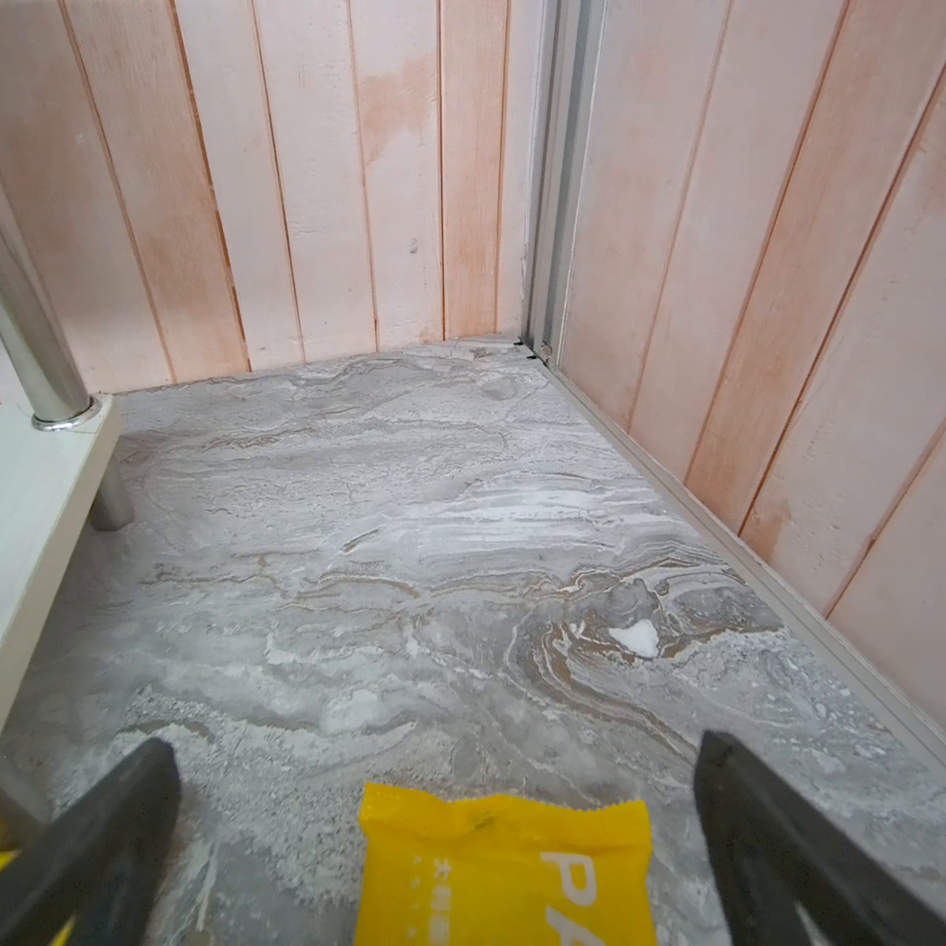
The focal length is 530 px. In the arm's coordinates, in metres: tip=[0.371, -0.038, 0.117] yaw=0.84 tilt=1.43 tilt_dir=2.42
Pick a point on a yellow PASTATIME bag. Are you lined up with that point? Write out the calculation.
Yellow PASTATIME bag: at (500, 869)
Where the gripper would land if lowered straight down: below the image
Offset right in the image: about 0.019 m
Offset up in the image: about 0.016 m
Image right, in the arm's axes = (cos(yaw), sin(yaw)) = (cos(0.84), sin(0.84)) = (0.667, 0.745)
Image up, in the arm's axes = (-sin(yaw), cos(yaw)) = (-0.745, 0.667)
Move = offset right * image right + offset up * image up = 0.019 * (0.667, 0.745) + 0.016 * (-0.745, 0.667) = (0.001, 0.025) m
Target = tip + move = (0.371, -0.038) + (0.001, 0.025) = (0.372, -0.013) m
Length of the move = sqrt(0.001^2 + 0.025^2) = 0.025 m
Lined up (within 0.02 m)? 0.025 >= 0.02, so no
